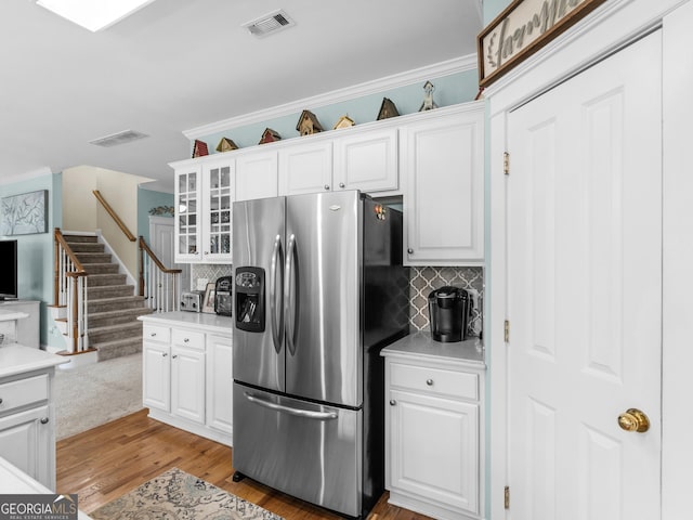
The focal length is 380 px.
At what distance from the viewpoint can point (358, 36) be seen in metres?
2.20

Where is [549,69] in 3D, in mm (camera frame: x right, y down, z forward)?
(743, -696, 1388)

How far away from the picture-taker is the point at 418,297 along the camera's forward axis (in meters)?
2.67

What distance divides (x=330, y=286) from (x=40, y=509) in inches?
56.6

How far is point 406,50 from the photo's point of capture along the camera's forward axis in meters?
2.36

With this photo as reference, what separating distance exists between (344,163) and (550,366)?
1803mm

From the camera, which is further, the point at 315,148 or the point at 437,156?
the point at 315,148

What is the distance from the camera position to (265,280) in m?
2.24

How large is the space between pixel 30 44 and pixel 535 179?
2.91 m

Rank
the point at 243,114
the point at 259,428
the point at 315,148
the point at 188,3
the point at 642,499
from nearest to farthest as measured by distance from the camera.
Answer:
the point at 642,499
the point at 188,3
the point at 259,428
the point at 315,148
the point at 243,114

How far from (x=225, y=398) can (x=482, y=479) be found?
5.90ft

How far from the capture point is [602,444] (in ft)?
4.02

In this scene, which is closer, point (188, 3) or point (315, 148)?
point (188, 3)

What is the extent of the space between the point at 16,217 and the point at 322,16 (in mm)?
6472

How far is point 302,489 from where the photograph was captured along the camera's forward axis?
84.0 inches

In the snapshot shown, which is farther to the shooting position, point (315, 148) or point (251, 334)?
point (315, 148)

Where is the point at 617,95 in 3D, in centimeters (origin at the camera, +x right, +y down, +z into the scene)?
(84, -51, 117)

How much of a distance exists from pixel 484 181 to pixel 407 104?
1008 mm

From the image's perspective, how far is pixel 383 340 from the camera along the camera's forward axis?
2.26 m

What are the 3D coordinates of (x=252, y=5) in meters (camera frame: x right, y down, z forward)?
(-0.48, -1.29, 1.93)

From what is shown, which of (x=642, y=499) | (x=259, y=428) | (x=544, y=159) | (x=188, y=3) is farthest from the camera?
(x=259, y=428)

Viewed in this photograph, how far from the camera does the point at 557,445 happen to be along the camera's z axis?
55.2 inches

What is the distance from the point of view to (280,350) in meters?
2.18
